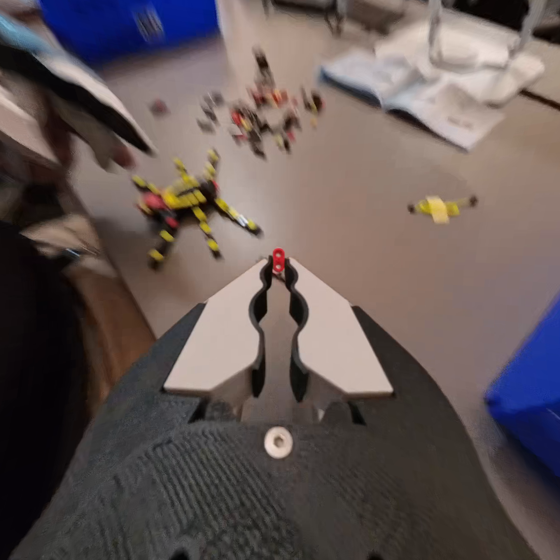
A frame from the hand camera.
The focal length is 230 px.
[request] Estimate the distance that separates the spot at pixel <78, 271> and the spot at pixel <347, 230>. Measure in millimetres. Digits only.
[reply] 289
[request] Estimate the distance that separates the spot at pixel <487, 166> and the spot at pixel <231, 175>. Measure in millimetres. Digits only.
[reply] 312
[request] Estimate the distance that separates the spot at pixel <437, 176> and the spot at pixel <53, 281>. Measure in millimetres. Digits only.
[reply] 426
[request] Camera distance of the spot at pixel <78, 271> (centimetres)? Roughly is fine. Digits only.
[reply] 25
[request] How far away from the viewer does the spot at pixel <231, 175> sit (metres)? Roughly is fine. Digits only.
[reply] 0.29
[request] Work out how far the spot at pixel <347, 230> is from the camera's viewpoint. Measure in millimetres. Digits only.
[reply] 252
